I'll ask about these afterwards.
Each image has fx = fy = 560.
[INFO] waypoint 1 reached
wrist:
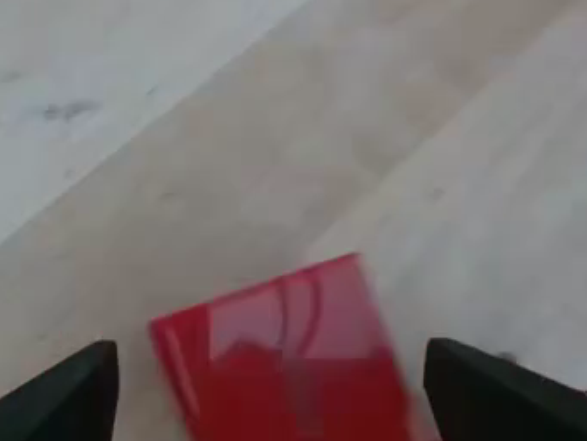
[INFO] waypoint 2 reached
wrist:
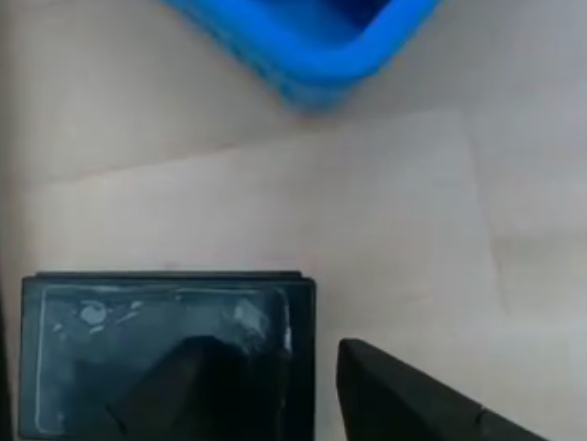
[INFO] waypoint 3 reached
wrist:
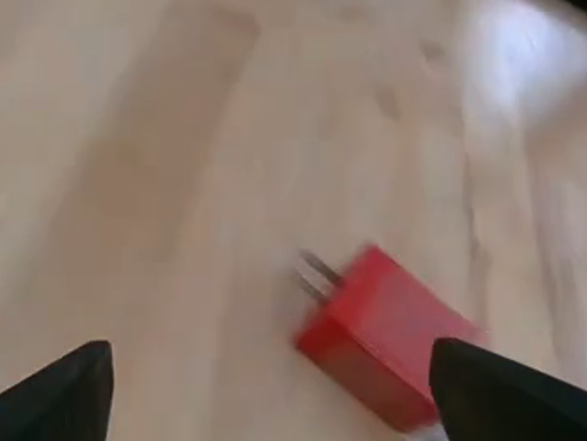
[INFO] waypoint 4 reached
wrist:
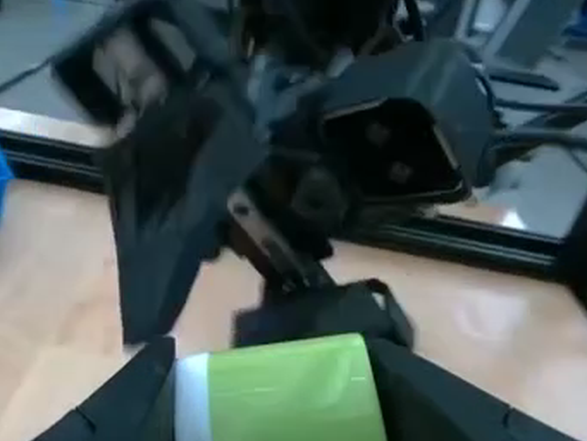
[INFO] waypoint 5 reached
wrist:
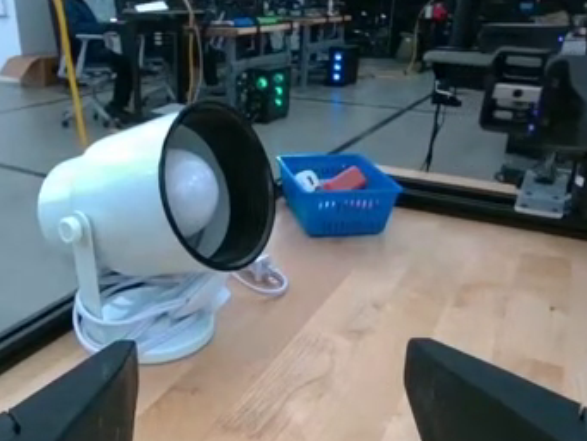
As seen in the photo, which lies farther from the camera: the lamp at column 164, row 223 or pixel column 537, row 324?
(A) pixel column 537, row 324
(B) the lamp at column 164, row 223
(A)
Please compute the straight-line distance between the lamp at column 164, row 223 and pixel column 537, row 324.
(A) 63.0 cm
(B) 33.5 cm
(B)
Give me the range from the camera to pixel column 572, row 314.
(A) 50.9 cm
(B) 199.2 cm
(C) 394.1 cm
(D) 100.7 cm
(A)
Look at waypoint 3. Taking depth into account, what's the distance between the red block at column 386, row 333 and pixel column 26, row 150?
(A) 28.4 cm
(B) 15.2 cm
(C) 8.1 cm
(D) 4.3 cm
(B)
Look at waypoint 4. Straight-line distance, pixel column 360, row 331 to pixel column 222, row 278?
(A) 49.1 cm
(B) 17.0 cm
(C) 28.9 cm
(C)
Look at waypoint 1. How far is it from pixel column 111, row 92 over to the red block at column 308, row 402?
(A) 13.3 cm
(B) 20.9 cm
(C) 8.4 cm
(C)
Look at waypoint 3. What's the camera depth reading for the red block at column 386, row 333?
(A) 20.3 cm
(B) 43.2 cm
(A)
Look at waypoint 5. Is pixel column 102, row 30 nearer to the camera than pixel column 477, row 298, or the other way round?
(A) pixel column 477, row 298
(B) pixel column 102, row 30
(A)
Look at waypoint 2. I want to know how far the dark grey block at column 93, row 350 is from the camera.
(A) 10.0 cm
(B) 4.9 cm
(A)
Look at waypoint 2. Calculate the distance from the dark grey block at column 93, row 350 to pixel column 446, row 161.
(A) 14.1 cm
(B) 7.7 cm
(B)
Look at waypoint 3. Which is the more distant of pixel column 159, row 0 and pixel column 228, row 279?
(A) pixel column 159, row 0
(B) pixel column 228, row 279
(A)
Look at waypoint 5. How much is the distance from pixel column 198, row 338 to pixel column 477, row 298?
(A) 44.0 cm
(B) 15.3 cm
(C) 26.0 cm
(C)
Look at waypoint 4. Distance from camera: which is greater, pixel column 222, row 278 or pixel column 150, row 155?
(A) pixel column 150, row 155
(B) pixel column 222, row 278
(B)
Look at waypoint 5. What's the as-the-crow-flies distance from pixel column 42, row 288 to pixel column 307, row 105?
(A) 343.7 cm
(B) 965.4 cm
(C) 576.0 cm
(A)
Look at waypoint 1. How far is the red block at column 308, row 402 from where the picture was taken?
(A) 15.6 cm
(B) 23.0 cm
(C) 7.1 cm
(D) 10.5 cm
(D)
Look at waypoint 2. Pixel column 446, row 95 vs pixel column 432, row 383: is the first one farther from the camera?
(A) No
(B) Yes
(B)
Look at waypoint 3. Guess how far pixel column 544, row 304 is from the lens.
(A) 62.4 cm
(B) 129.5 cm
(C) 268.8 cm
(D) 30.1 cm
(D)
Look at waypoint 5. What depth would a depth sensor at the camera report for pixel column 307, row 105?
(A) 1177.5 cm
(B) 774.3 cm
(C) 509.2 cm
(C)
